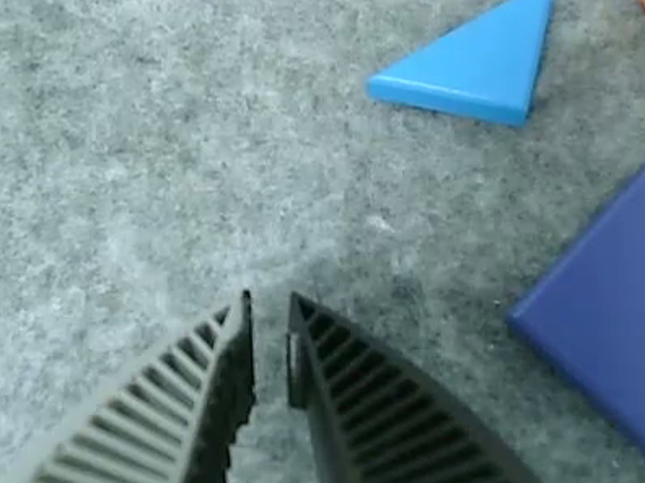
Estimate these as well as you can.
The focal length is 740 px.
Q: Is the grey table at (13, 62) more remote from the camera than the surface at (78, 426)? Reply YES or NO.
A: YES
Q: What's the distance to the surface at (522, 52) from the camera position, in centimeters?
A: 15.9 cm
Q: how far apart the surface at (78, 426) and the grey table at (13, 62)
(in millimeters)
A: 105 mm
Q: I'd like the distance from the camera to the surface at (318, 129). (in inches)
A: 6.5 in
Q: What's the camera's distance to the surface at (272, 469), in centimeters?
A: 15.3 cm
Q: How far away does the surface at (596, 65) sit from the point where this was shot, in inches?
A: 6.6 in
